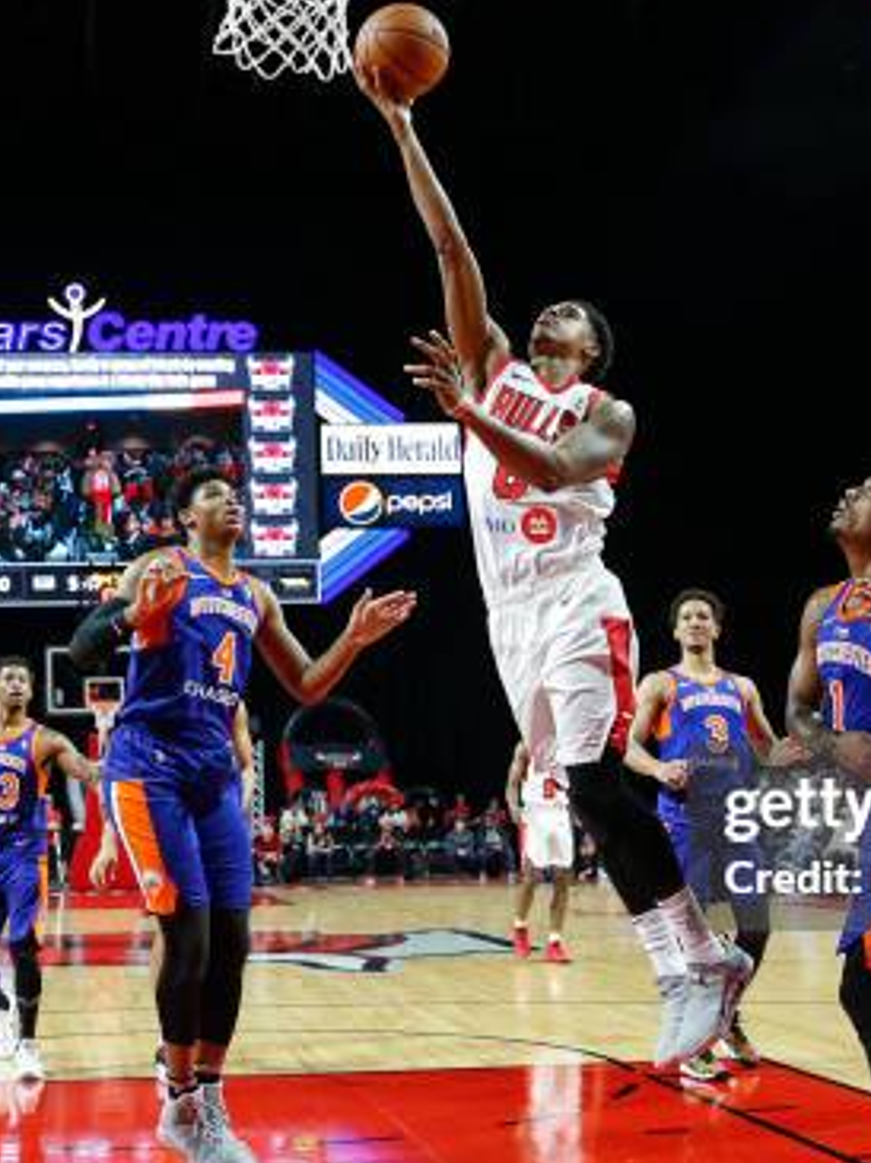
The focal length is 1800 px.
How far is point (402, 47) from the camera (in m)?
4.480
